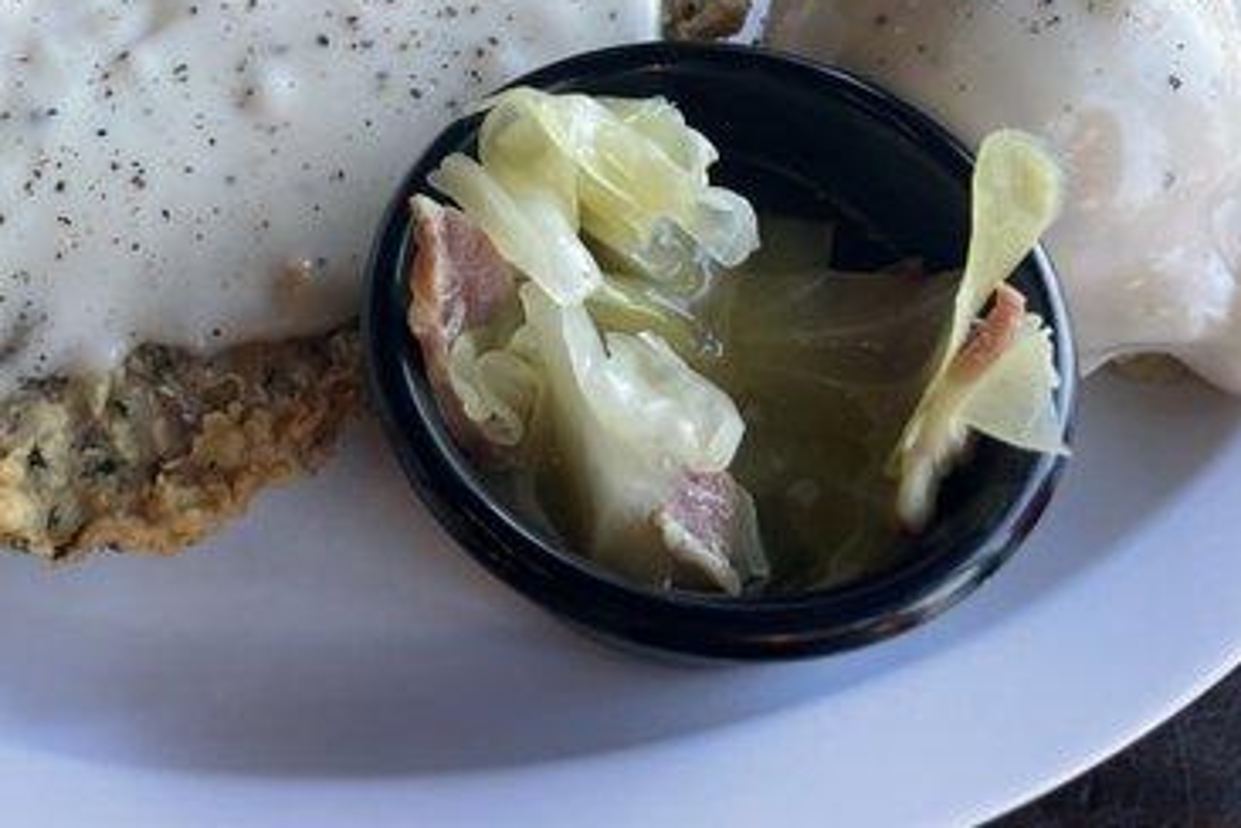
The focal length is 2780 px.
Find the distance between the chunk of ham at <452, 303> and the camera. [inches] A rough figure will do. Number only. 14
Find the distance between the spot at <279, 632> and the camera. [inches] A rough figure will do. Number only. 14
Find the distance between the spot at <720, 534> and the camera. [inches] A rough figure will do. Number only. 13
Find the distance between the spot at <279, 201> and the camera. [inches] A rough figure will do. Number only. 15
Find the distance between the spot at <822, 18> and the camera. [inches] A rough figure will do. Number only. 15
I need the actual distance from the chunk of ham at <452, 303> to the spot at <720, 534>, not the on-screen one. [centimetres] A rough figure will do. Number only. 4
